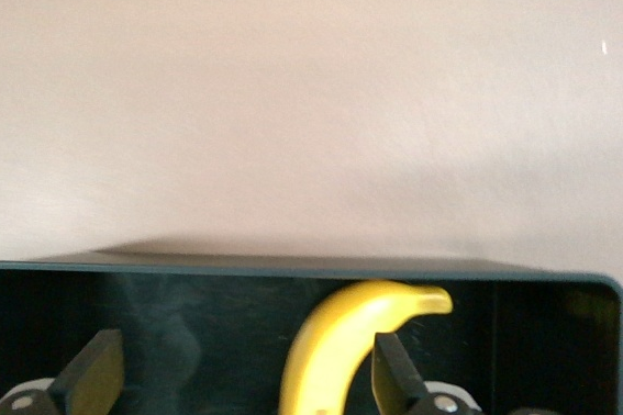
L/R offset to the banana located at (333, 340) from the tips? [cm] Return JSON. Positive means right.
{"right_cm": 4.6}
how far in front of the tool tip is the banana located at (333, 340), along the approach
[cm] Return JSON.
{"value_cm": 9.3}
